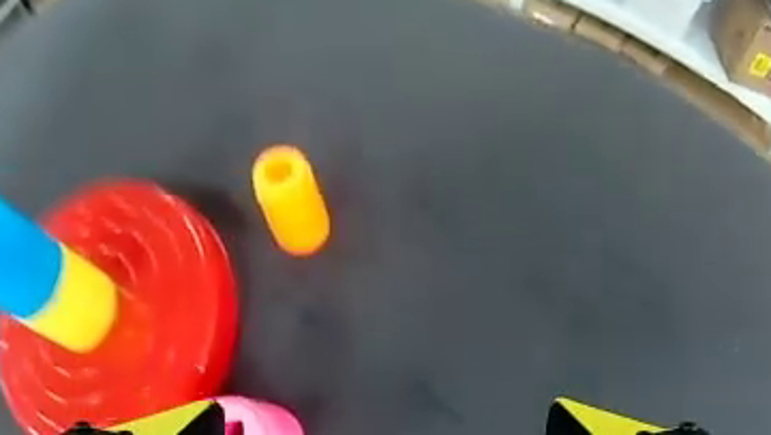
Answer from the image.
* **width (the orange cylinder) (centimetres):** 2.8
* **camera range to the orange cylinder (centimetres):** 19.8
